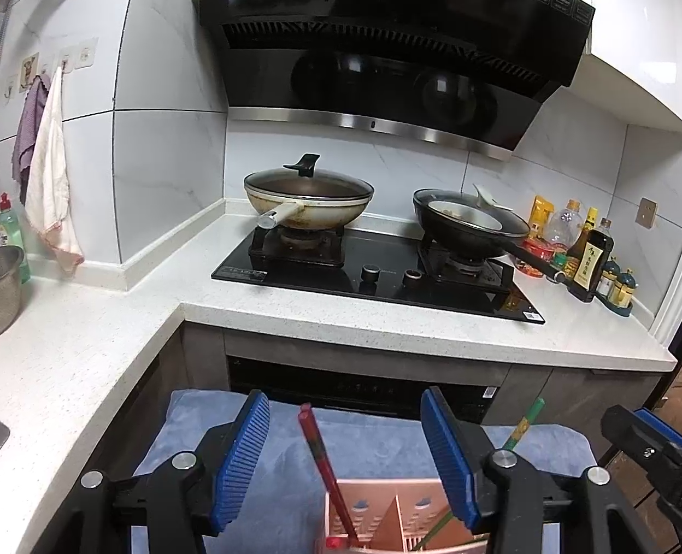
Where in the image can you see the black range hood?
(392, 45)

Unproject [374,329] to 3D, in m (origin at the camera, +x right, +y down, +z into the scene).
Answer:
(0.059, 0.092, 0.587)

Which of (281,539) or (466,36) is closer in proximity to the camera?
(281,539)

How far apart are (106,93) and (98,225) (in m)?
0.259

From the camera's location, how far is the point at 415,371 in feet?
2.083

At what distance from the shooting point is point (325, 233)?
35.98 inches

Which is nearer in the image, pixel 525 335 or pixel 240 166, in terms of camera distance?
pixel 525 335

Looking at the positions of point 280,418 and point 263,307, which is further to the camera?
point 263,307

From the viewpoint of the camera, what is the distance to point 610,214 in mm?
1010

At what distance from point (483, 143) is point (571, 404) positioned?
0.786 meters

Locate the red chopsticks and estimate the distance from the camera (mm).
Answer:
[329, 476], 212 mm

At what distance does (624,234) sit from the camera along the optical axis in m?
0.916

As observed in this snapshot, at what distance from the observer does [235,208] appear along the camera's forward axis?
43.52 inches

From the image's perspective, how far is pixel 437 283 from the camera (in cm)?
78.3

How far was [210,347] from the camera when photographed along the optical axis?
63.5 cm

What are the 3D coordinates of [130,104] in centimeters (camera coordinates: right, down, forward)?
(-39.4, -33.6, 48.5)

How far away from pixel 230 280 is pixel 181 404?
0.994 ft

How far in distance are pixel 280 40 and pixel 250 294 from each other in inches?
25.62

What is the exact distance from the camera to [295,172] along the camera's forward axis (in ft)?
2.592
